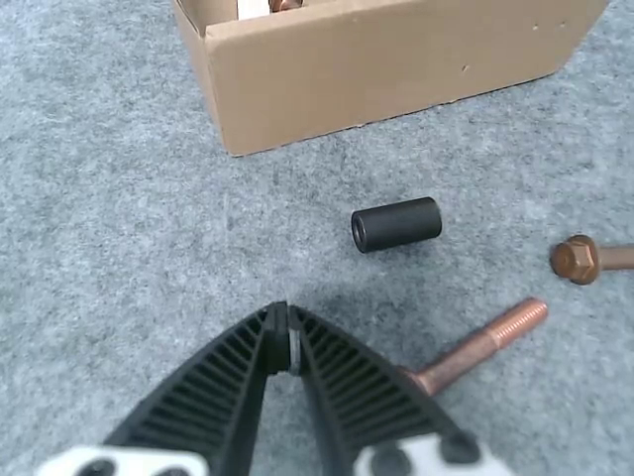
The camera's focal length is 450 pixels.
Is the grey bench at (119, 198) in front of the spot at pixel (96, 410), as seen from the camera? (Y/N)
N
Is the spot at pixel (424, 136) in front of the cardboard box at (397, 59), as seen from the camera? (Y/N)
N
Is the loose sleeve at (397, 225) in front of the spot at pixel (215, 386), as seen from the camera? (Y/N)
N
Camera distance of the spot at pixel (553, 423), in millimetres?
166 millimetres
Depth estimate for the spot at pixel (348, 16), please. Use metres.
0.163 metres
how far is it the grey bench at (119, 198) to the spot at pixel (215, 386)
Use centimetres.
13.2 centimetres
